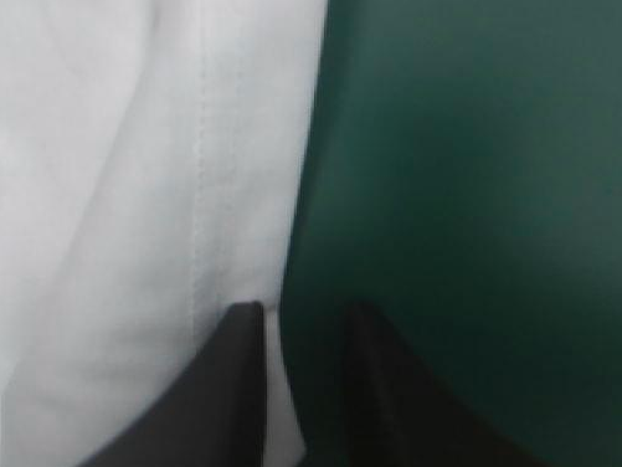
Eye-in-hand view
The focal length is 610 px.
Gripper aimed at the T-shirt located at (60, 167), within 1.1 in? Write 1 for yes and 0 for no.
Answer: 0
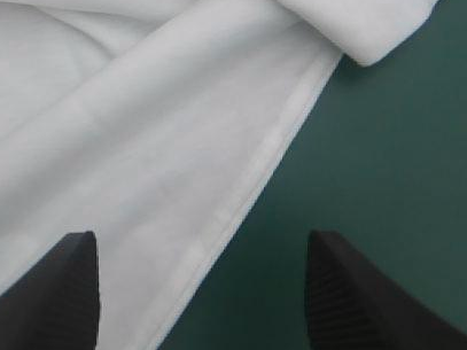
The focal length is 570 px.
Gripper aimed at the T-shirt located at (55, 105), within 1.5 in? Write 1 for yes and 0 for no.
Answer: 0
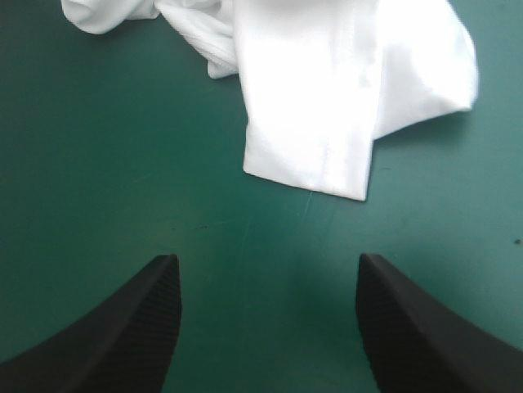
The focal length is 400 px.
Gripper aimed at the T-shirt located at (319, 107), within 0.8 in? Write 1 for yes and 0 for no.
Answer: 0
